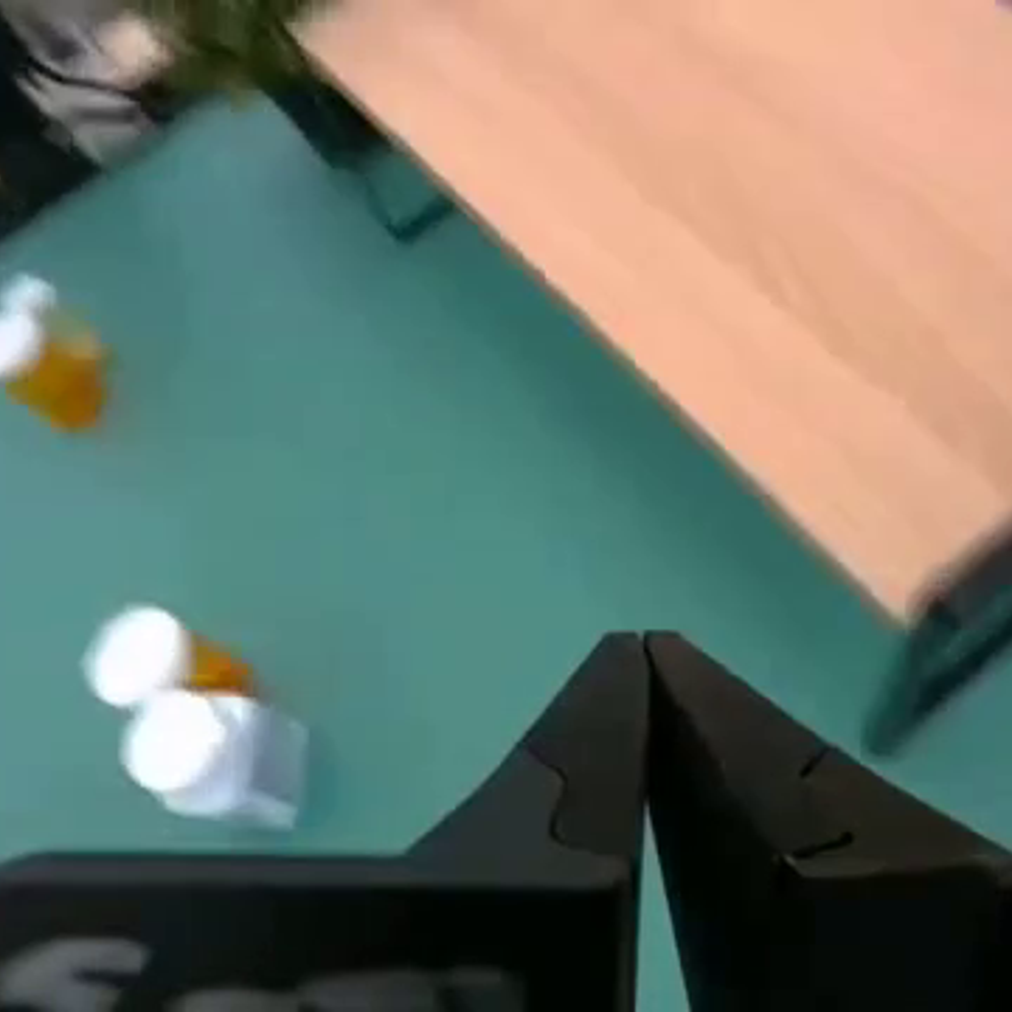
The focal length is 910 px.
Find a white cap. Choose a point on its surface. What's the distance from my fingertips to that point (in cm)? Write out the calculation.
Where the fingertips would meet: at (637, 665), depth: about 10.9 cm
White cap: at (141, 656), depth: about 38.6 cm
Ahead = object depth - fingertip depth = 38.6 - 10.9 = 27.7 cm
Right of the fingertips: about -18.4 cm
Down from the fingertips: about 4.4 cm
Distance = sqrt(ahead^2 + right^2 + down^2) = sqrt(27.7^2 + (-18.4)^2 + 4.4^2) = 33.5 cm
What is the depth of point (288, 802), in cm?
40.1
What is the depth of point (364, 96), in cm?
39.0
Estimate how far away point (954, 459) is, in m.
0.25
